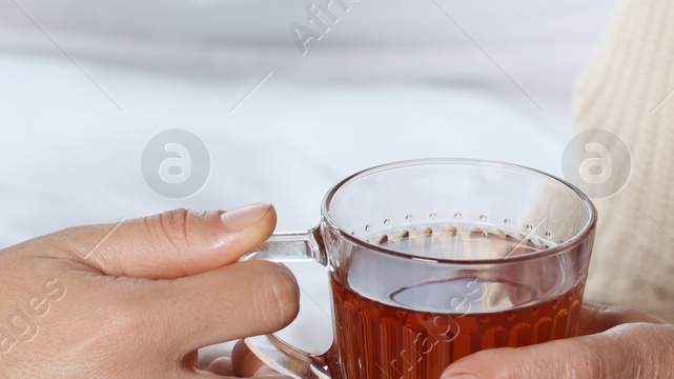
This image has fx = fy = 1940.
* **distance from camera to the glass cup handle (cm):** 60
